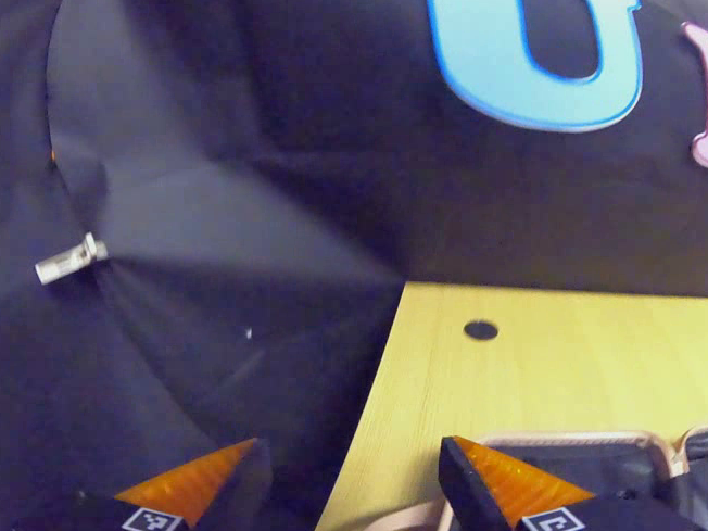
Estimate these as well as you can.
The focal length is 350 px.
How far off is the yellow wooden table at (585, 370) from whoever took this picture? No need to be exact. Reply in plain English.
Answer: The yellow wooden table at (585, 370) lies at roughly 37 cm from the camera.
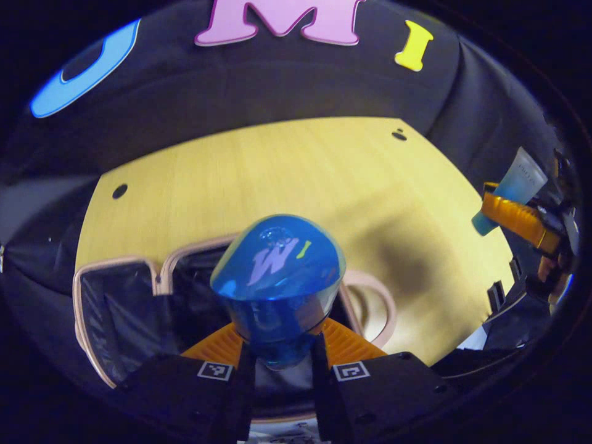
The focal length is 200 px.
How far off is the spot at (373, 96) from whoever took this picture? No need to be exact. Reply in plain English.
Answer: The spot at (373, 96) lies at roughly 47 cm from the camera.
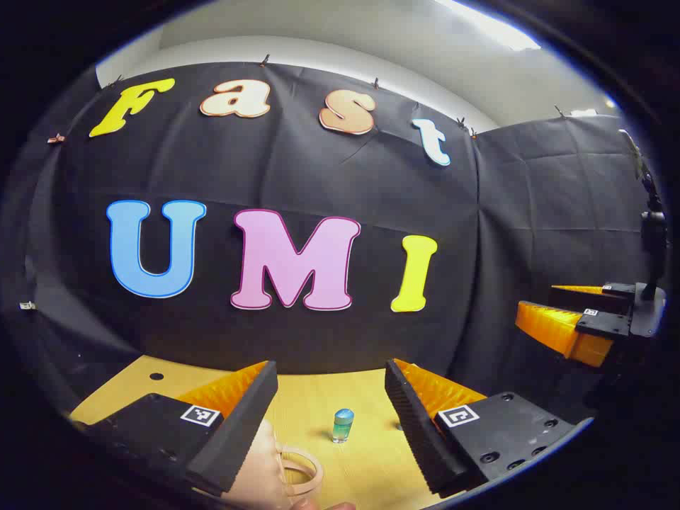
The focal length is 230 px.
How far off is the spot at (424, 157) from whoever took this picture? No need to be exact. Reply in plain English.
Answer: The spot at (424, 157) lies at roughly 77 cm from the camera.
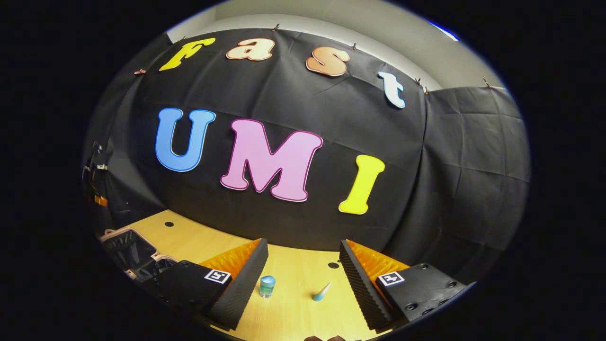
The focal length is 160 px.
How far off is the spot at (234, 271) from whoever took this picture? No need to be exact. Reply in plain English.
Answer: The spot at (234, 271) lies at roughly 8 cm from the camera.
